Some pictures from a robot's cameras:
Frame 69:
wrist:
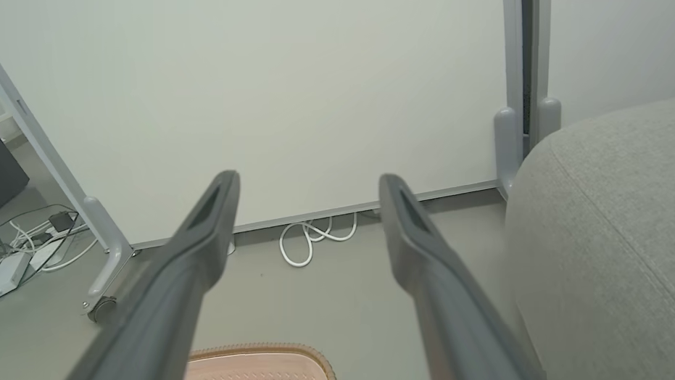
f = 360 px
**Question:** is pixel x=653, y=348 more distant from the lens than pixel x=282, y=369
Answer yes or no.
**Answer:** no

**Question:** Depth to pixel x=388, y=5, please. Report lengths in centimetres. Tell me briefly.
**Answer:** Around 58.7 centimeters.

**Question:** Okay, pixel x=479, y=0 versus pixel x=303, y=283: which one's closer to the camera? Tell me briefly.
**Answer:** The closer one is pixel x=479, y=0.

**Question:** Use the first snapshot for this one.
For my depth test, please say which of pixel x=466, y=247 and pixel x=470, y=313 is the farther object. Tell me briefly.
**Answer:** Probably pixel x=466, y=247.

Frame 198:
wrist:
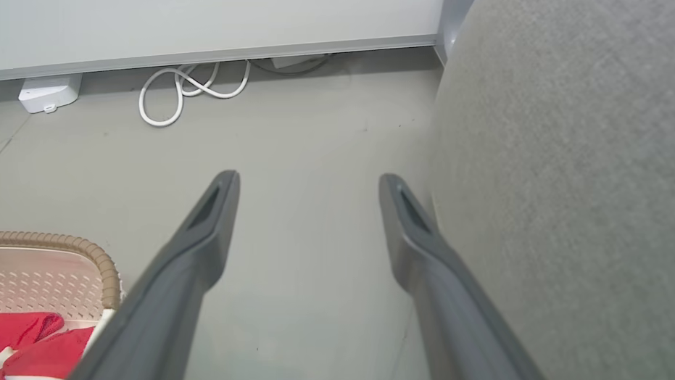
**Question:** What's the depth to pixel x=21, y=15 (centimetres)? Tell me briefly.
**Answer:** 47.6 centimeters from the camera.

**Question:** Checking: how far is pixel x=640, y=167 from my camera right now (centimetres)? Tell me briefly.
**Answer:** Close to 11.3 centimeters.

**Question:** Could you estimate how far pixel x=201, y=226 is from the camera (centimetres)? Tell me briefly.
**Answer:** Depth: 8.3 centimeters.

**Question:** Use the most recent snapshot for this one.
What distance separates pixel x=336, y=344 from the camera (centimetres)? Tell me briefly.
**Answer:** Pixel x=336, y=344 sits about 37.1 centimeters away.

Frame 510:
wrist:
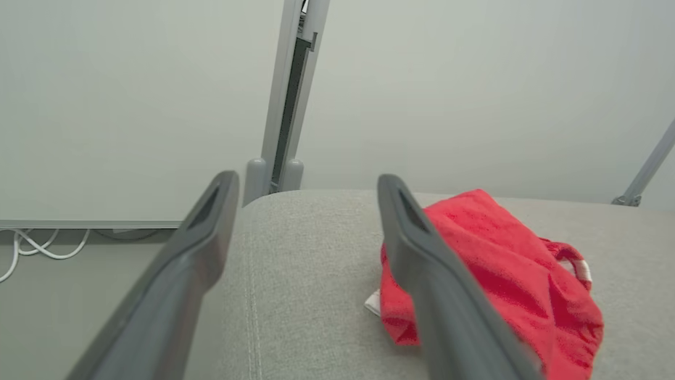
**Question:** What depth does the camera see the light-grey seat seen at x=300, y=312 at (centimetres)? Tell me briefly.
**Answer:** Around 29.0 centimeters.

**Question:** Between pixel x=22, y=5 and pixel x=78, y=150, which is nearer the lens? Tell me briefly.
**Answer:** Pixel x=22, y=5, I think.

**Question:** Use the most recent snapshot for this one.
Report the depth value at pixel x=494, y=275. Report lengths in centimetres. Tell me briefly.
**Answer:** Maybe 21.6 centimeters.

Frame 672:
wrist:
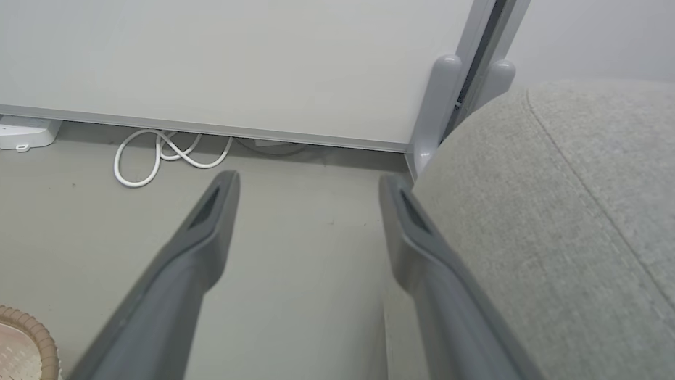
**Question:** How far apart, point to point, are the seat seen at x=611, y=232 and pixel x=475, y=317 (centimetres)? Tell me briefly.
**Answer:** The distance is about 11.4 centimeters.

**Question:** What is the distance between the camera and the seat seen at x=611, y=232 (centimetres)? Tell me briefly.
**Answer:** Estimated at 14.5 centimeters.

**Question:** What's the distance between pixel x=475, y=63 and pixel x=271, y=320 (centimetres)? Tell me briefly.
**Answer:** Straight line: 46.3 centimeters.

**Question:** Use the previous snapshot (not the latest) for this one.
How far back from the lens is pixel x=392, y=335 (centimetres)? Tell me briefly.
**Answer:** Looks like 25.1 centimeters.

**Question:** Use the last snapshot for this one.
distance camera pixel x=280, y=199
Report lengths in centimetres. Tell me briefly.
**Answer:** Approximately 59.7 centimeters.

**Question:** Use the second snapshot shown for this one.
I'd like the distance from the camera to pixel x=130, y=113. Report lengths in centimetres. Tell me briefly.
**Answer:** Estimated at 58.8 centimeters.

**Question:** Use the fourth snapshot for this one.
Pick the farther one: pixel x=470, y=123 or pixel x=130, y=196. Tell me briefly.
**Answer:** I think pixel x=130, y=196.

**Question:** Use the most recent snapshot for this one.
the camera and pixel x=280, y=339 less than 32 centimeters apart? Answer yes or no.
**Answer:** no

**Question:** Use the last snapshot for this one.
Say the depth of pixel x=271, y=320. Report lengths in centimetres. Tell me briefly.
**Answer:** Close to 44.8 centimeters.

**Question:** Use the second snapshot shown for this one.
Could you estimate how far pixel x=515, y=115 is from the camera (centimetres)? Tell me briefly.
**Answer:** That's 17.6 centimeters.

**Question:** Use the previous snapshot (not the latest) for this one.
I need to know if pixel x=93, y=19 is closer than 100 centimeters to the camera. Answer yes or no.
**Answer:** yes

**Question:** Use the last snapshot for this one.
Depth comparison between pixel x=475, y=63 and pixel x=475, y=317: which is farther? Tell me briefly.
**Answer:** Pixel x=475, y=63 is farther.

